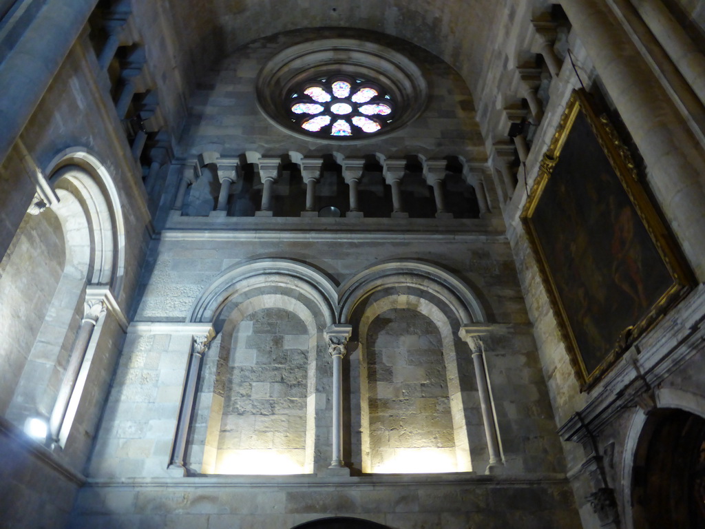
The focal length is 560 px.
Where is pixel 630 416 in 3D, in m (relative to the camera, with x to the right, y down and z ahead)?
(2.87, 1.57, 5.75)

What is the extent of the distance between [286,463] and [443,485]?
205cm

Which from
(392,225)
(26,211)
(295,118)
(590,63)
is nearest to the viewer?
(26,211)

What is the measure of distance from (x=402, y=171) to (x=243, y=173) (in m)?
3.12

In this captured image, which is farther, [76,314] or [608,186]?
[76,314]

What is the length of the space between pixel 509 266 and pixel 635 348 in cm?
358

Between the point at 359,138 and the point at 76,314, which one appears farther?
the point at 359,138

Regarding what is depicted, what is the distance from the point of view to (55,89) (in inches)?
235

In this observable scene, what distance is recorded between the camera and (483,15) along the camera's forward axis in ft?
36.3

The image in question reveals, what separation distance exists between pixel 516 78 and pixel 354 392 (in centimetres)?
597

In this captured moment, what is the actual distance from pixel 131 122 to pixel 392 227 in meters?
4.69

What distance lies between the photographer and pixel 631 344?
5461 millimetres

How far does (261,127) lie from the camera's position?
11.0 metres

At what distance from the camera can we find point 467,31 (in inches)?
460

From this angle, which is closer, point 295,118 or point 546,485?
point 546,485

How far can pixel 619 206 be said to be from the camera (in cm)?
565

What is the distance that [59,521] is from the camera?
20.2ft

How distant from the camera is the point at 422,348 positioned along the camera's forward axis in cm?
836

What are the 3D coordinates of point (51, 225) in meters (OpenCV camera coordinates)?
(-3.87, -0.50, 7.18)

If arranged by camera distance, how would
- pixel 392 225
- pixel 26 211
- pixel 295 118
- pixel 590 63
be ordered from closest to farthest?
pixel 26 211 < pixel 590 63 < pixel 392 225 < pixel 295 118

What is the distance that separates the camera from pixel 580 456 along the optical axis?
6.67 m

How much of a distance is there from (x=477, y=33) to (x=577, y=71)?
5187 mm

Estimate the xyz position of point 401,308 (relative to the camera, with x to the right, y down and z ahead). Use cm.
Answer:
(78, 70, 882)
